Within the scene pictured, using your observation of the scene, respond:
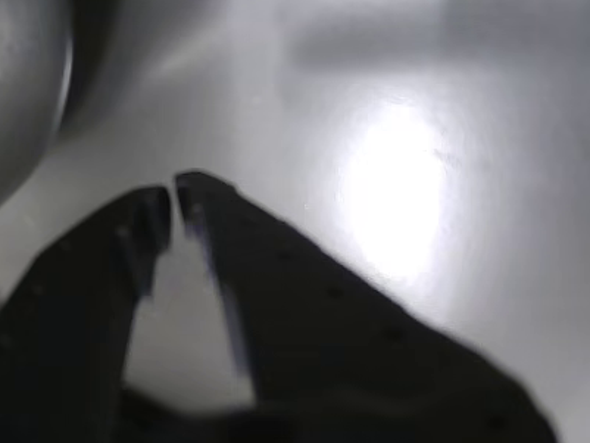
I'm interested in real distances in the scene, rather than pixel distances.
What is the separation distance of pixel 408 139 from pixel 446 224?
23 mm

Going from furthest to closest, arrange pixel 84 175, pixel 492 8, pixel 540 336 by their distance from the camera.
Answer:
1. pixel 84 175
2. pixel 540 336
3. pixel 492 8

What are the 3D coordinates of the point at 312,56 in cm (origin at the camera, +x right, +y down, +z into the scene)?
(0.4, -3.5, 13.2)

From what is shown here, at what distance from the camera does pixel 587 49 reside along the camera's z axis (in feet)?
0.333

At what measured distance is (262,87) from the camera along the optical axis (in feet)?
0.471

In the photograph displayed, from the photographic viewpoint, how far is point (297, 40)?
0.131 m

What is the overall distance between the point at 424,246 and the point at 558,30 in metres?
0.065

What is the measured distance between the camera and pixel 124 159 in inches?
7.28

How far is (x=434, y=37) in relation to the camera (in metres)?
0.115

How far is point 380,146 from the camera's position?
13.9cm

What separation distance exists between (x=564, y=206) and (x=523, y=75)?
3.0cm

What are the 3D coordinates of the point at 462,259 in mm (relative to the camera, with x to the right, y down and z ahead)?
(40, 9, 145)

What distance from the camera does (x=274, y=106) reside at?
145mm

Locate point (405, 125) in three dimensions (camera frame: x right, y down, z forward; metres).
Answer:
(0.024, -0.020, 0.132)

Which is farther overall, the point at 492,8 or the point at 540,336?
the point at 540,336

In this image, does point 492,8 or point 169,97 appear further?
point 169,97

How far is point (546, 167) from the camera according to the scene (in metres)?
0.121

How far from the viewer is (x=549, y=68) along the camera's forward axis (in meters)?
0.108

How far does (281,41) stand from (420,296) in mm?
72

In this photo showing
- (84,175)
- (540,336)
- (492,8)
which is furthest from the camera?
(84,175)

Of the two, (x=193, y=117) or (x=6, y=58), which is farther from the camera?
(x=193, y=117)

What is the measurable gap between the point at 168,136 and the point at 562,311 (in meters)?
0.112
